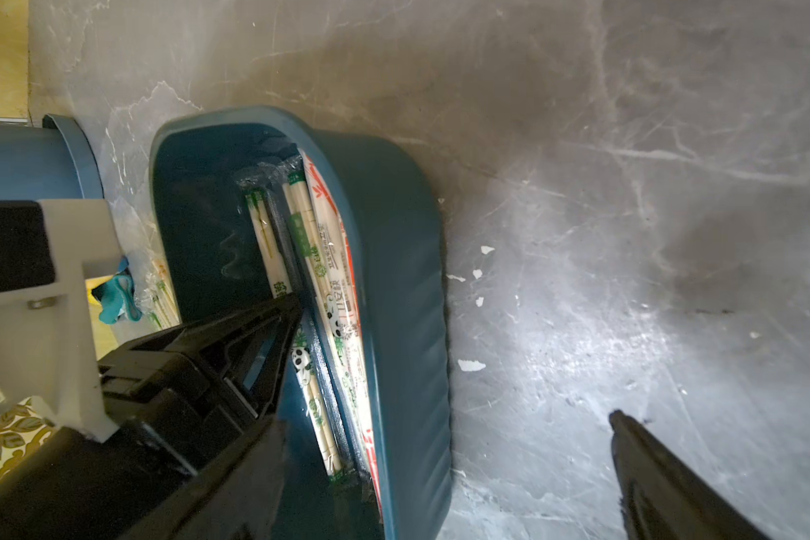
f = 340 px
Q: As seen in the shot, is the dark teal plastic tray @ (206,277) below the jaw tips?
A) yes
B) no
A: B
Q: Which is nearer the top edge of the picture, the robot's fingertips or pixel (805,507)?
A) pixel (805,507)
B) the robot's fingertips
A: B
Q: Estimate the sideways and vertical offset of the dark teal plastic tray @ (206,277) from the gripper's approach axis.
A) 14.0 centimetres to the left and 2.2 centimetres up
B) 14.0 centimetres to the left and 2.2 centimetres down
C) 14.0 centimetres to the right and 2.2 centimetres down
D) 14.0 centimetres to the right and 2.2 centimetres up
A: B
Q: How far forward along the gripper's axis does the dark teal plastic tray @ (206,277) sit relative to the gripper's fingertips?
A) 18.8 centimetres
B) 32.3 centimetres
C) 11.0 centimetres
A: C
